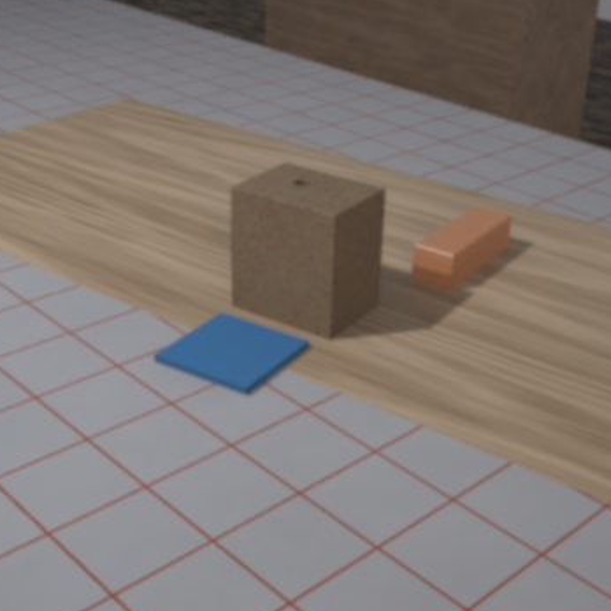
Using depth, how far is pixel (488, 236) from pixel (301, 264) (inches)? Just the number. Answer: 5.3
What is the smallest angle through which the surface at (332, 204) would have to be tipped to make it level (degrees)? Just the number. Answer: 1
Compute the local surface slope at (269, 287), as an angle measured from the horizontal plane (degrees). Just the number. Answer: 90
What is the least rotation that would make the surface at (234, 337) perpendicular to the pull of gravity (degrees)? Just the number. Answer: 0
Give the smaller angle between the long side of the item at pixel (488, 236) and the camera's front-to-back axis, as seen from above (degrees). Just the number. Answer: 35
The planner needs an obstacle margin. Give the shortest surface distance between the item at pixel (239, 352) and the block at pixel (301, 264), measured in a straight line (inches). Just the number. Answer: 0.5
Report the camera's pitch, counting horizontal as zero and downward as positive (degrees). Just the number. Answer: 27
